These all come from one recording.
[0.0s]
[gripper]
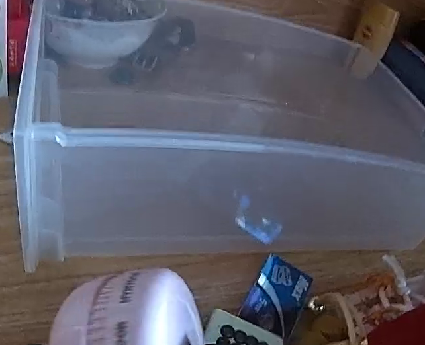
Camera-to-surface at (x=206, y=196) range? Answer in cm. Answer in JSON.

{"answer_cm": 16.3}

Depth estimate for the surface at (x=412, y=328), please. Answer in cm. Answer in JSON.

{"answer_cm": 12.7}

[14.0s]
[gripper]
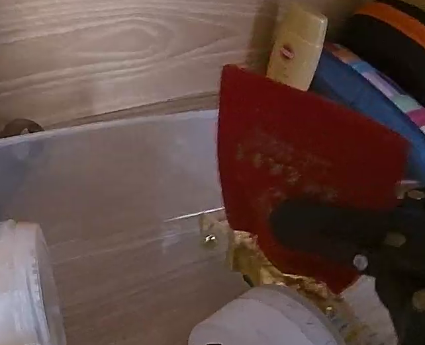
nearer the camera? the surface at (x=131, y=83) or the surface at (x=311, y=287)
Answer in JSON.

{"answer": "surface at (x=311, y=287)"}

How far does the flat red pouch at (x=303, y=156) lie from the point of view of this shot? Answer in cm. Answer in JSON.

{"answer_cm": 14.1}

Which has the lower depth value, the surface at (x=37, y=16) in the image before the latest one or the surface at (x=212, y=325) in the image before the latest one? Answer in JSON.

{"answer": "surface at (x=212, y=325) in the image before the latest one"}

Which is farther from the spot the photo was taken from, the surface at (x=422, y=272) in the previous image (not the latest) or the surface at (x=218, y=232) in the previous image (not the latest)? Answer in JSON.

{"answer": "surface at (x=422, y=272) in the previous image (not the latest)"}

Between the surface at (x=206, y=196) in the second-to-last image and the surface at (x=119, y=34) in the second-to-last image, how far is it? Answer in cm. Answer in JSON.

{"answer_cm": 15.4}

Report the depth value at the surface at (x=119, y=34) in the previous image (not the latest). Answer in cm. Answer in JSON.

{"answer_cm": 26.2}

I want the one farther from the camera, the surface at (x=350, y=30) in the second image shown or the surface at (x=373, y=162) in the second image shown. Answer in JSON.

{"answer": "surface at (x=350, y=30) in the second image shown"}

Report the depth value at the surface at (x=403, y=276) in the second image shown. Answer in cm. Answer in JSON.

{"answer_cm": 10.3}

